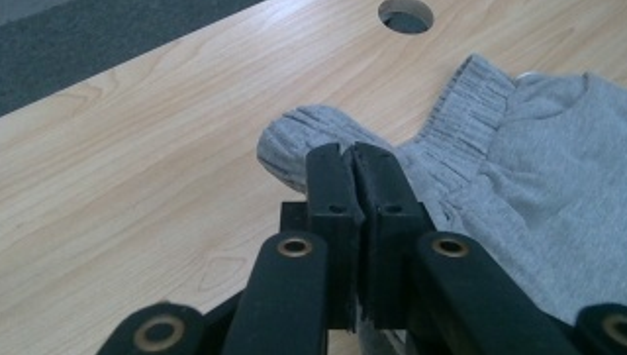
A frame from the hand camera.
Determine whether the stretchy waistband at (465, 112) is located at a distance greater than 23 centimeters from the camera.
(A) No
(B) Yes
(B)
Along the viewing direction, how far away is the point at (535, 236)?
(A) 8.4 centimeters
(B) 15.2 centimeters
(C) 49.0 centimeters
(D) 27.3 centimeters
(D)
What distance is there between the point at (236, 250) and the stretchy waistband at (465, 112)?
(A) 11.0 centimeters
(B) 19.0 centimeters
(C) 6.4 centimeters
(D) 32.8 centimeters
(B)
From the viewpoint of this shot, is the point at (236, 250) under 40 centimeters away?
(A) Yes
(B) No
(A)
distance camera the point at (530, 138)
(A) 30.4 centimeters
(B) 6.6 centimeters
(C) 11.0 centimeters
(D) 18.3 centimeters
(A)
